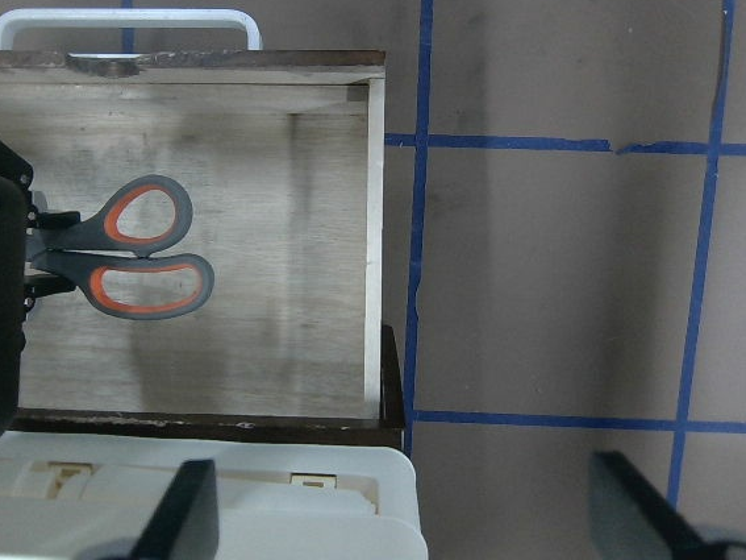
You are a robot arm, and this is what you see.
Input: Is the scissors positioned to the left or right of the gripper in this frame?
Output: left
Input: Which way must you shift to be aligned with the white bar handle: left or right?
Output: left
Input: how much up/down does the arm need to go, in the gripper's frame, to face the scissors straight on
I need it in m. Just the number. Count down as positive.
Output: -0.042
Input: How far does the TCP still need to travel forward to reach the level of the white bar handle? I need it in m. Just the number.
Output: 0.222
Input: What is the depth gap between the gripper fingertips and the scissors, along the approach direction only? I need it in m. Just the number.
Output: 0.184
